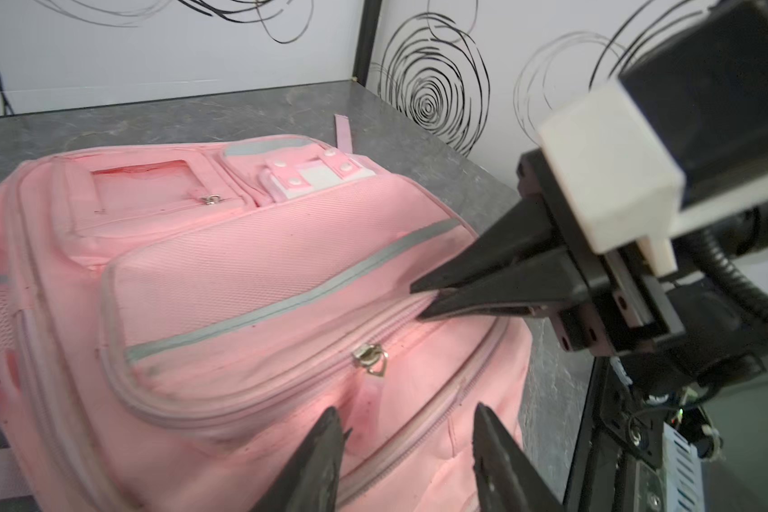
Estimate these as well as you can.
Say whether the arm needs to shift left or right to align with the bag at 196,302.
Left.

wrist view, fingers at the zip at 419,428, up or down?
Down.

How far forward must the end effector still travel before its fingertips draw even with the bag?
6.9 centimetres.

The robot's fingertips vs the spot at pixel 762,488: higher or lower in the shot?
Higher.

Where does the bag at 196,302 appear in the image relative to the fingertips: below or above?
Above.

